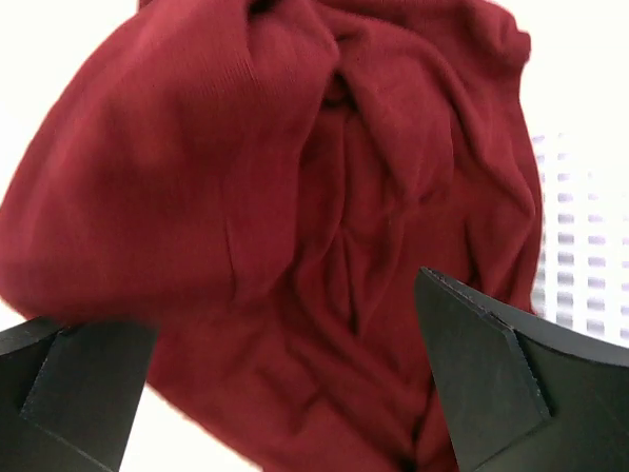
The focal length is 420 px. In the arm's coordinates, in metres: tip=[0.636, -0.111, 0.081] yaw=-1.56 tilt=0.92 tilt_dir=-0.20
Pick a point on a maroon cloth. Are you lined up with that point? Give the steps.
Maroon cloth: pixel (379, 87)
Where the gripper would land, going straight down: (257, 262)
Error right in the image ≈ 0.050 m
Error up in the image ≈ 0.080 m
Image right, in the arm's axes = (cos(yaw), sin(yaw)) = (cos(-1.56), sin(-1.56)) = (0.011, -1.000)
Image up, in the arm's axes = (-sin(yaw), cos(yaw)) = (1.000, 0.011)
Move = error right × image right + error up × image up = 0.050 × (0.011, -1.000) + 0.080 × (1.000, 0.011) = (0.081, -0.049) m
New position = tip + move = (0.636, -0.111) + (0.081, -0.049) = (0.717, -0.160) m
Length of the move = √(0.081² + (-0.049)²) = 0.095 m
Lined up (within 0.02 m)? 0.095 ≥ 0.02, so no
